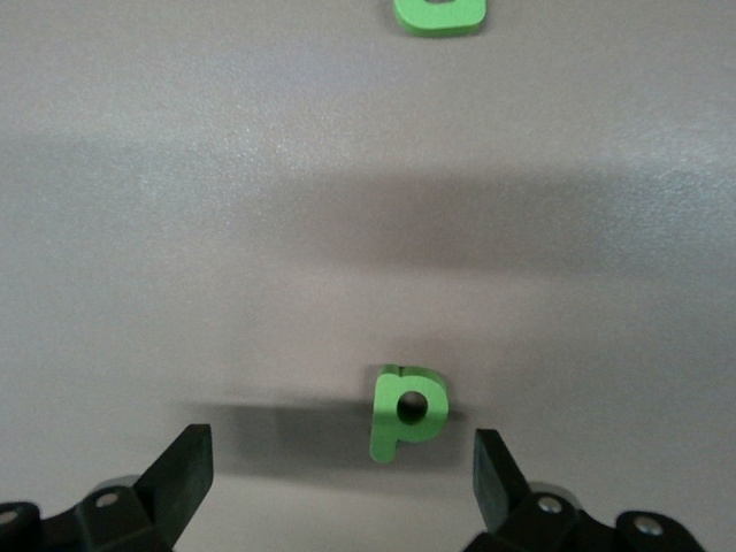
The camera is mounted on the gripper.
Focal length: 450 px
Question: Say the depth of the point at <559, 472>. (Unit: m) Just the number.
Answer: 0.152

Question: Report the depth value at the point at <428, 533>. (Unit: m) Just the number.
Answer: 0.159

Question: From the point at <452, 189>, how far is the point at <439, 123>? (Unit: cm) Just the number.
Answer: 2.0

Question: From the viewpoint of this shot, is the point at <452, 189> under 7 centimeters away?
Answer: No

